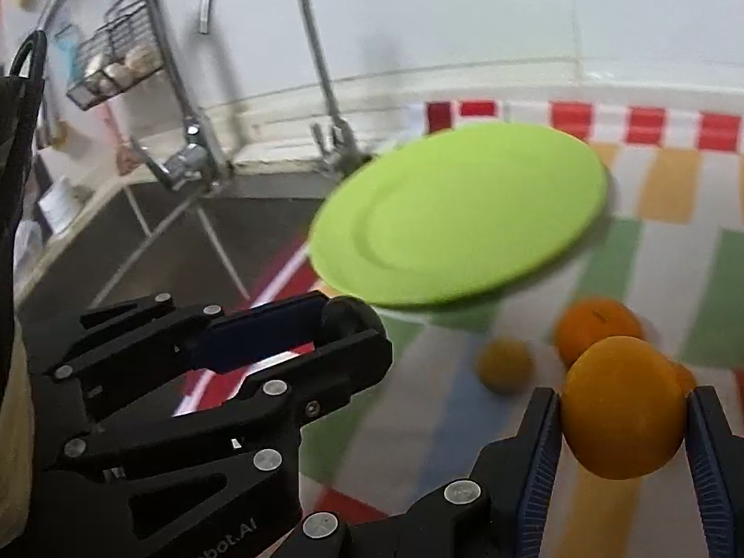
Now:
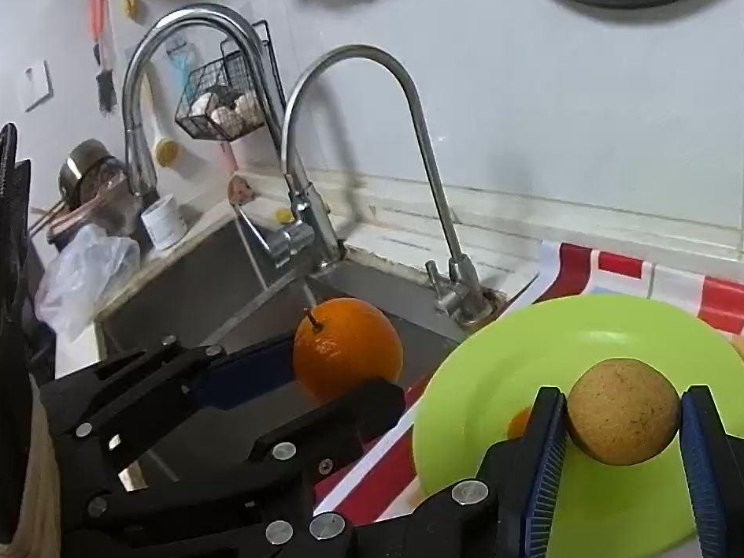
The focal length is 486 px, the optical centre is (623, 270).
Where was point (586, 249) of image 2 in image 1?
[448, 102]
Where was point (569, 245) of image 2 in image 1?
[433, 103]
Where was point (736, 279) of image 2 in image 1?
[578, 99]
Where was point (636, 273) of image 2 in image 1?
[492, 111]
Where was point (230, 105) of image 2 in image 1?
[120, 61]
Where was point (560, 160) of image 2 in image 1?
[421, 31]
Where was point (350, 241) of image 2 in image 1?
[238, 159]
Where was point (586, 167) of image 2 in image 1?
[444, 32]
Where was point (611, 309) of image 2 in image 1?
[472, 135]
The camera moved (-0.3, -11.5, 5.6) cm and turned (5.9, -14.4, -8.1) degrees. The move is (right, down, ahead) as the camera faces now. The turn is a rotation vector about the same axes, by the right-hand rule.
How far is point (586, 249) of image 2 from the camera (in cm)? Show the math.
In image 1: (448, 102)
Lens distortion: too large to triangulate
Estimated depth ≈ 42.8 cm
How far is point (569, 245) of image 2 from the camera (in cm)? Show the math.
In image 1: (433, 103)
Lens distortion: too large to triangulate
Estimated depth ≈ 43.5 cm
